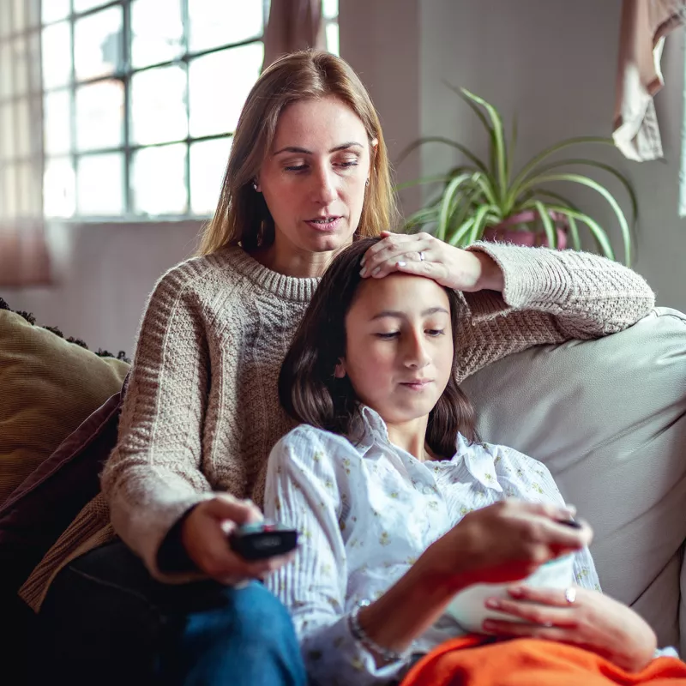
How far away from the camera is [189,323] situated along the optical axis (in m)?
1.29

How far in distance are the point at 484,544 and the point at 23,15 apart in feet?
13.6

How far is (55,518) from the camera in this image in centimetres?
138

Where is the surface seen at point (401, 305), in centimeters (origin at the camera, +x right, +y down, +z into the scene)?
(8, -5, 117)

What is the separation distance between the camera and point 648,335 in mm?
1368

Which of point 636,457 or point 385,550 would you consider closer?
point 385,550

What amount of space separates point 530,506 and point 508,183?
6.13ft

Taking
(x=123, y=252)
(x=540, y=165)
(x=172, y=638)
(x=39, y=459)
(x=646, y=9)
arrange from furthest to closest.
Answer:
(x=123, y=252), (x=540, y=165), (x=646, y=9), (x=39, y=459), (x=172, y=638)

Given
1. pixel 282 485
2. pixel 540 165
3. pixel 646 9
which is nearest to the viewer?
pixel 282 485

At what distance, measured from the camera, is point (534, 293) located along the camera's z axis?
1271 millimetres

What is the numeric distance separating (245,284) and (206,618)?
65cm

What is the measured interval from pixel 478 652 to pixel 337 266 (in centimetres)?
58

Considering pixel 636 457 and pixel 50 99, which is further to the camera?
pixel 50 99

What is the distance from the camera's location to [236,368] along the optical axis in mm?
1300

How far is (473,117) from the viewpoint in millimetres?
2768

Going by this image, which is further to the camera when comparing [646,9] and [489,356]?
[646,9]

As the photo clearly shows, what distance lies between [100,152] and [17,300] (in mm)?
830

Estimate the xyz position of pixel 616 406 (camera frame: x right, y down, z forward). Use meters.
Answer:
(0.43, 0.10, 1.32)

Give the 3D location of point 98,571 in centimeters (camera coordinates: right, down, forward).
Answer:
(-29, 27, 101)

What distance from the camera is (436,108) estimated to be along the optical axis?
8.93ft

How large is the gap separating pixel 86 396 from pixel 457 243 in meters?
1.10

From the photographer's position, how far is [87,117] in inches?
161

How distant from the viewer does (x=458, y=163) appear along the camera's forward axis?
9.18ft
